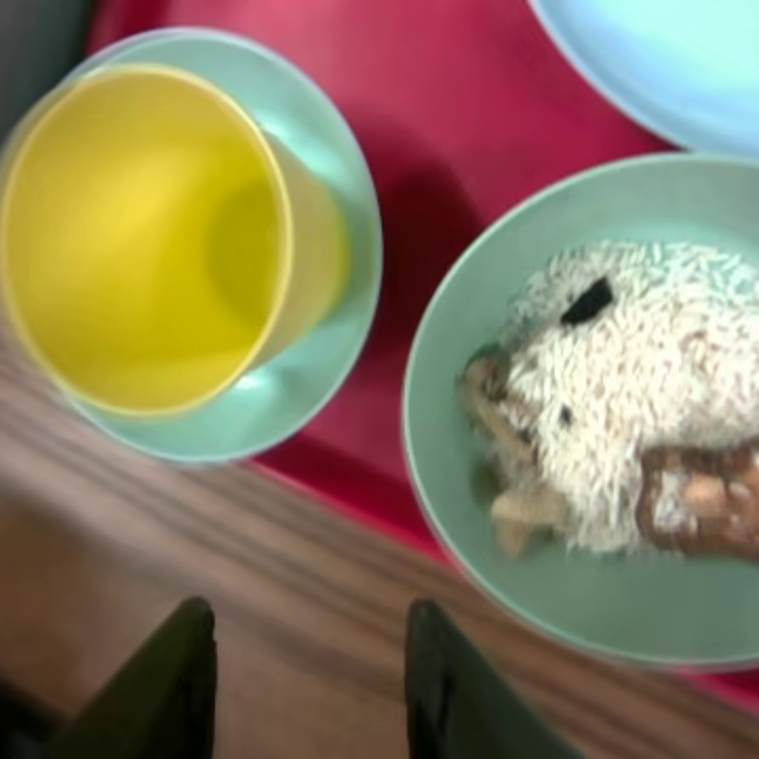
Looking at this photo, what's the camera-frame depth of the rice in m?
approximately 0.186 meters
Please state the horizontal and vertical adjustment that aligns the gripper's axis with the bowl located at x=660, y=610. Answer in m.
right 0.093 meters, then down 0.060 meters
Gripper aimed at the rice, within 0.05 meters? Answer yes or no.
no
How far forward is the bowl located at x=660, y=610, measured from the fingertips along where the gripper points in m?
approximately 0.067 meters
